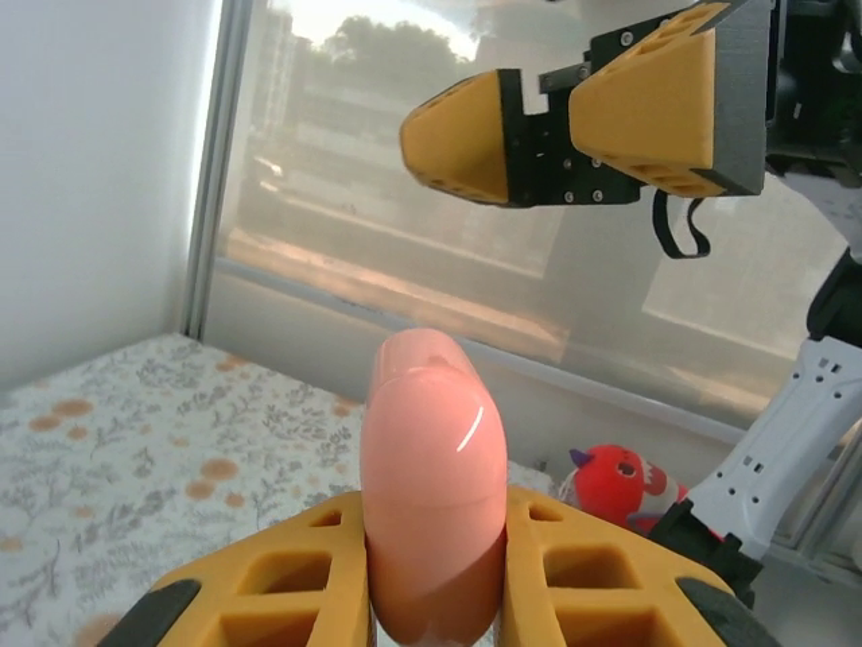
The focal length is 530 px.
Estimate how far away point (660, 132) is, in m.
0.143
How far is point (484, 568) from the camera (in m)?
0.075
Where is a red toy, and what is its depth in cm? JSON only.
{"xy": [614, 485], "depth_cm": 64.5}
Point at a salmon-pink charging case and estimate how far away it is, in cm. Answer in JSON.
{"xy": [433, 445], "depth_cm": 7.1}
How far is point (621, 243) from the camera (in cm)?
78.1
